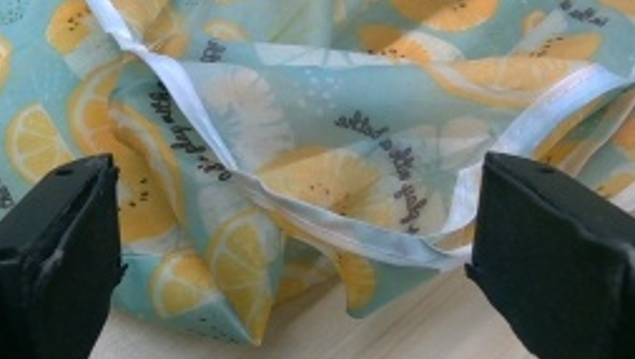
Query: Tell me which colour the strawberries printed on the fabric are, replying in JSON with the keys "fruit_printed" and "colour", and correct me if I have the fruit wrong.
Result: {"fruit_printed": "citrus-like slices, not strawberries", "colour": "yellow-orange"}
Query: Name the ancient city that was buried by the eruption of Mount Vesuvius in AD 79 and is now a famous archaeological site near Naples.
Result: The city was Pompeii.
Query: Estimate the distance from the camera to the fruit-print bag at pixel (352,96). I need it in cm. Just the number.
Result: 14.8
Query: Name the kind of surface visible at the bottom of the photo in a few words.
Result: a pale, wood-like surface
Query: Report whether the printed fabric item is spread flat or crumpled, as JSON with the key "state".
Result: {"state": "crumpled"}
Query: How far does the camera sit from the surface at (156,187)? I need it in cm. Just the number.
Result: 16.9
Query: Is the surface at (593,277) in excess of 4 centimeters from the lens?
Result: yes
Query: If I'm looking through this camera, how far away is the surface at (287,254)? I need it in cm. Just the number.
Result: 16.4
